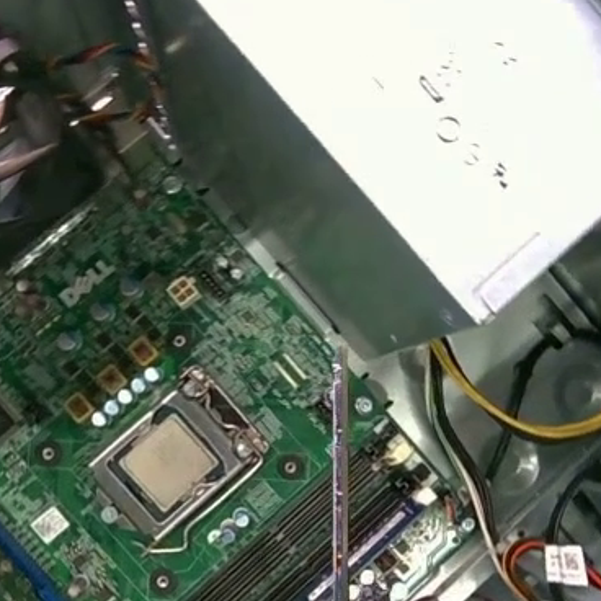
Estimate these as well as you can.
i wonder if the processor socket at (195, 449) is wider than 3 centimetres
yes
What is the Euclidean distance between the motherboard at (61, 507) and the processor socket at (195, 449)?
6.4 centimetres
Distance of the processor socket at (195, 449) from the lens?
28.2 centimetres
